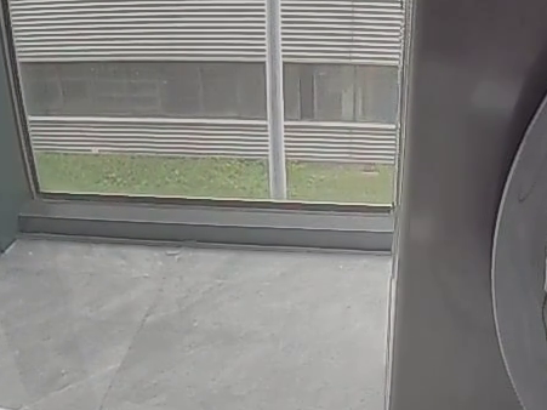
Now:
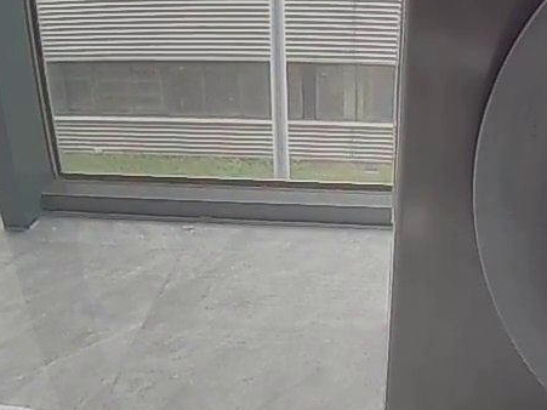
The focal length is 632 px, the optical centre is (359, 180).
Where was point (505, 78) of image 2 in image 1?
[537, 128]
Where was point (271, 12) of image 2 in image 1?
[266, 11]
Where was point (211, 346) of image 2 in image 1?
[195, 390]
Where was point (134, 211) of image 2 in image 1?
[116, 234]
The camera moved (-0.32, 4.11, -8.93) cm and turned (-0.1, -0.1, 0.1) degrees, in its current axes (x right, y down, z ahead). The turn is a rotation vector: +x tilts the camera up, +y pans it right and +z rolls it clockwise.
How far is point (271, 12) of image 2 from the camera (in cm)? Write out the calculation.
Match in image 1: (266, 11)
Lens distortion: small
Corrected for the turn = (266, 11) rotated by (0.1, 0.1, -0.1) degrees = (267, 10)
Parallax in x = 267 - 271 = -4 px, too small to triangulate
Estimated depth ≈ 118.8 cm
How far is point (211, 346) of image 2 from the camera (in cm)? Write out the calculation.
Match in image 1: (195, 390)
Lens distortion: too large to triangulate
Estimated depth ≈ 95.5 cm
